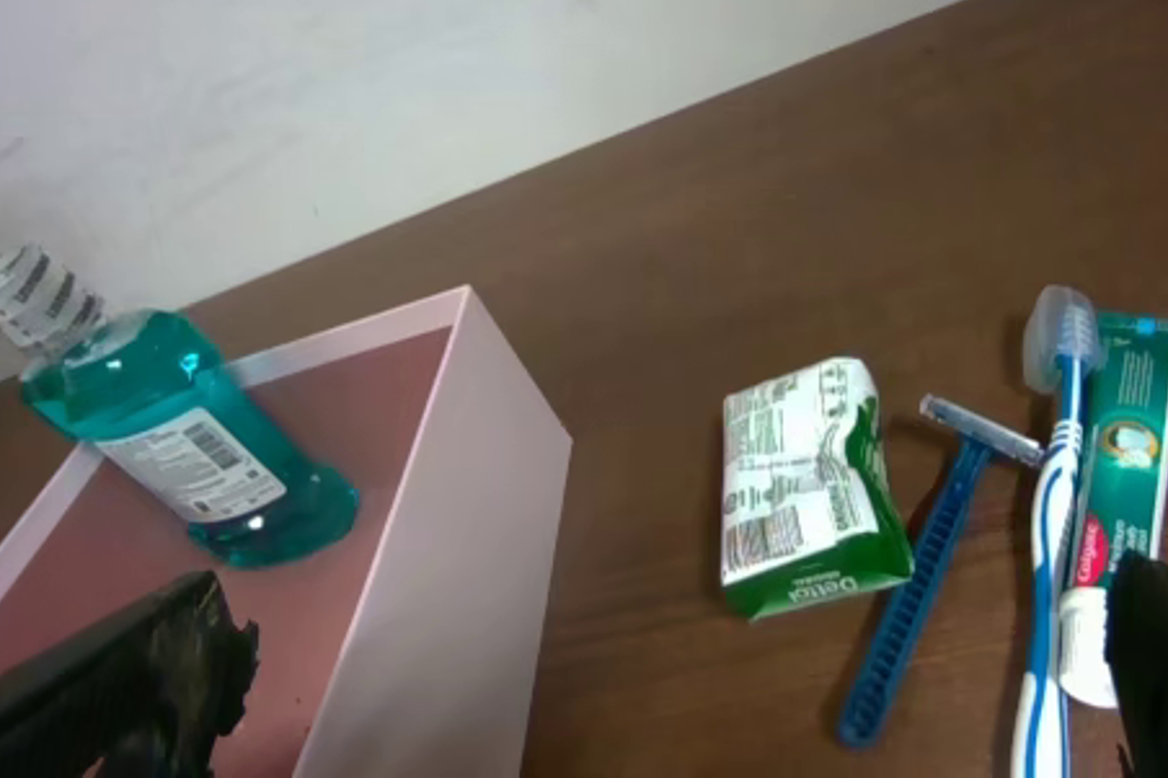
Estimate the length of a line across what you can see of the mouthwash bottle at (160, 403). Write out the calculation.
True span ≈ 6.4 cm
Edges: (114, 461), (210, 343)
Apparent span = √((210 − 114)² + (461 − 343)²) = 152 px
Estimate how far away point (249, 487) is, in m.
0.356
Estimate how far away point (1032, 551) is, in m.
0.252
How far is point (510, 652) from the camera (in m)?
0.281
